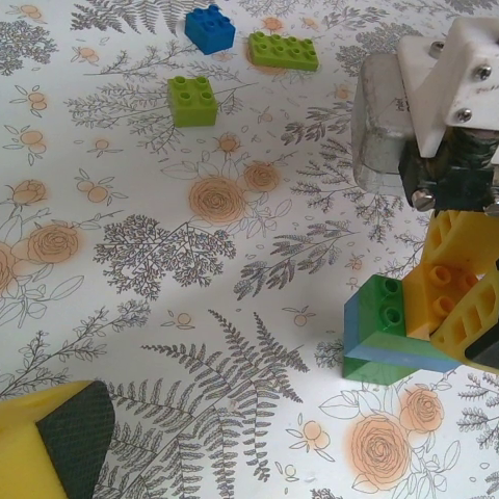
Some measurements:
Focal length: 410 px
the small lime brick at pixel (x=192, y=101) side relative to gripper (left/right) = left
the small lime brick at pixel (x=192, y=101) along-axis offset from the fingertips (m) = 0.25
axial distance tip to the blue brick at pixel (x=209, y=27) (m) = 0.32
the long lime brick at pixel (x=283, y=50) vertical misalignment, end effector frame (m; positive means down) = -0.08
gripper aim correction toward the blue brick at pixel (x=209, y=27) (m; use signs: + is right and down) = (-0.08, -0.09)
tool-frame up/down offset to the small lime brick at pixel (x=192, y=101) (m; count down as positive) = -0.04
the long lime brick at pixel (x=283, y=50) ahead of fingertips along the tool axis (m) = 0.35
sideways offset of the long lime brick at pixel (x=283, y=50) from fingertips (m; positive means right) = -0.02
